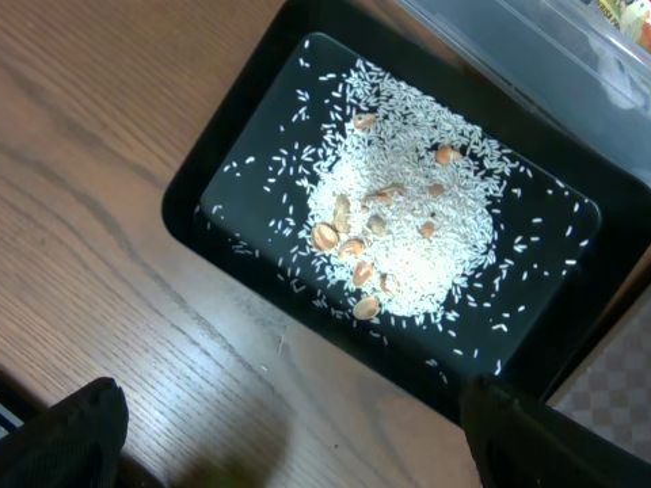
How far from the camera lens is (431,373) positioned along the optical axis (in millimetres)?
320

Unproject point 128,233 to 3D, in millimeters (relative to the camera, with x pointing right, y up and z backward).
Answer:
(-149, 8, -320)

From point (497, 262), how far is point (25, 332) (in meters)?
0.358

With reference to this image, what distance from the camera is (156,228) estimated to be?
320mm

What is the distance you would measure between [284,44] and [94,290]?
0.230 m

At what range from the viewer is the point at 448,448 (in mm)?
326

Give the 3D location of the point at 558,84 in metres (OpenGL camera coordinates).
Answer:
(0.151, 0.104, -0.300)

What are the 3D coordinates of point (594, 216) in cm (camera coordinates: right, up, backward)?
(18.6, 1.9, -32.0)

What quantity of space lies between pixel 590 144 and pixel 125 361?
369mm

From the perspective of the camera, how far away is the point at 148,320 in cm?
32.2

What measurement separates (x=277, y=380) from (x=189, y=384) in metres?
0.067

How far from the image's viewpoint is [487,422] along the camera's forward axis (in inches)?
3.18

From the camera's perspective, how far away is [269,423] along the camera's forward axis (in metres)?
0.325

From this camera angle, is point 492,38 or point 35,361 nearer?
point 492,38

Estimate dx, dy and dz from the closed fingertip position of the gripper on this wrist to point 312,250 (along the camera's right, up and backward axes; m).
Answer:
(-0.001, 0.029, -0.223)

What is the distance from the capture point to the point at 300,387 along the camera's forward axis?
324 millimetres

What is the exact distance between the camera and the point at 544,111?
12.41 inches

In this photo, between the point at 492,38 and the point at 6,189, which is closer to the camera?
the point at 492,38

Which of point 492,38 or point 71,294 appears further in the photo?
point 71,294

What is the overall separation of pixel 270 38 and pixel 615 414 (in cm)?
35.0

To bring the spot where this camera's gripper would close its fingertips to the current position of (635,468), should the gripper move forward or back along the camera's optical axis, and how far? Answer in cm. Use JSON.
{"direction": "back", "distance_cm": 3.6}

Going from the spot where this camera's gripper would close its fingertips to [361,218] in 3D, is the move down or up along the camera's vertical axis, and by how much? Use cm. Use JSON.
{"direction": "up", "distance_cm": 5.2}

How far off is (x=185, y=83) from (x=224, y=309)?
0.560ft

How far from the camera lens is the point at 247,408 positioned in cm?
32.4

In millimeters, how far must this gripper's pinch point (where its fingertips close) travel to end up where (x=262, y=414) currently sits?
251
